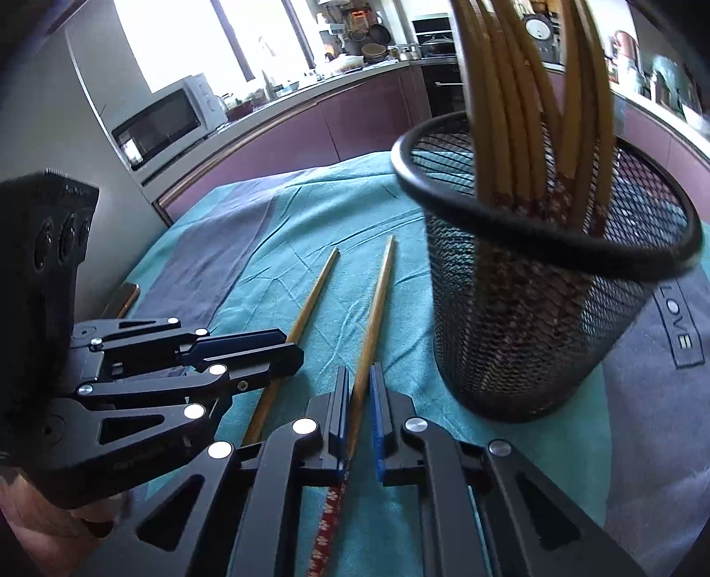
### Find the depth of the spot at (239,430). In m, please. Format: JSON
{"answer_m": 0.127}

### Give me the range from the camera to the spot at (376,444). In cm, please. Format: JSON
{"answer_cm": 7.6}

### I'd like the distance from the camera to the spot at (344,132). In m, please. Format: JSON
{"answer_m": 1.008}

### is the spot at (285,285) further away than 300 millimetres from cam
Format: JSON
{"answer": false}

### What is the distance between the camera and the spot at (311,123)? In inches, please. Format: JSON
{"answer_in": 32.2}

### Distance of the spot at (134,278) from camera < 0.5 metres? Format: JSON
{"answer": true}

